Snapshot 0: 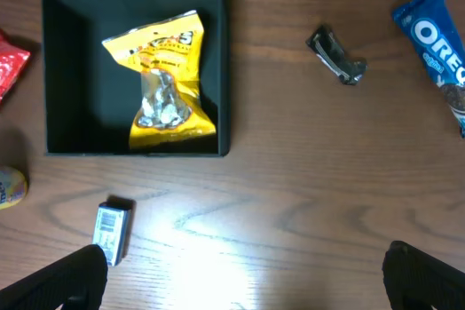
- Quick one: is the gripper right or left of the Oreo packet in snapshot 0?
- left
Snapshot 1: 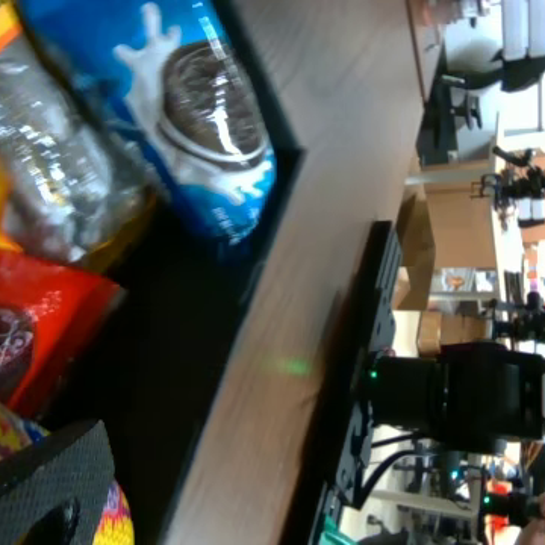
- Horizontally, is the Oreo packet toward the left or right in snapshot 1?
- left
